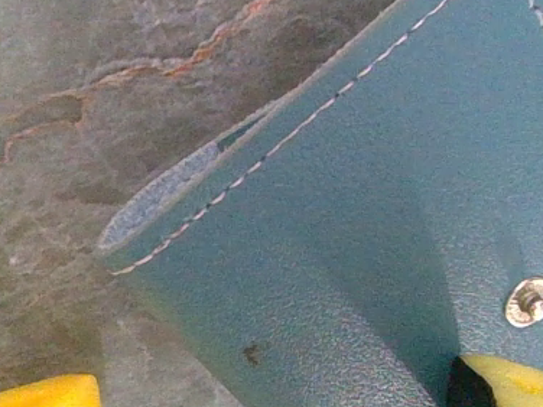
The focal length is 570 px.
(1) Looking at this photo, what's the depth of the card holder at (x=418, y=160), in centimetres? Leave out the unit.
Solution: 7.5
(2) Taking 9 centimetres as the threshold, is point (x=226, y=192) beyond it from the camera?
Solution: No.
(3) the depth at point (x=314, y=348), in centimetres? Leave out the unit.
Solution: 8.2
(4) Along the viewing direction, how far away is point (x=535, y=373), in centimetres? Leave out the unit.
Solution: 8.1
